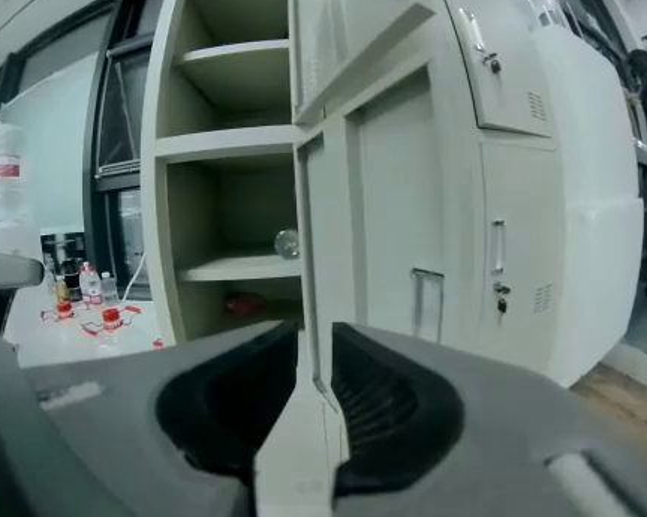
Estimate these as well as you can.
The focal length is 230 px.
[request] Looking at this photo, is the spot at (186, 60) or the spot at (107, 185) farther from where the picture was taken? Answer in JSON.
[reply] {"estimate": "spot at (107, 185)"}
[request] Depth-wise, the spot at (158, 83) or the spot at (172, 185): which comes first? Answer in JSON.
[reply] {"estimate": "spot at (158, 83)"}
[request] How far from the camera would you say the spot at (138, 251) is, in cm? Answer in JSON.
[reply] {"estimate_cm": 120.3}
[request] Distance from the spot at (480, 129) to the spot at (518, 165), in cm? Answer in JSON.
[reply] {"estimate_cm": 12.3}
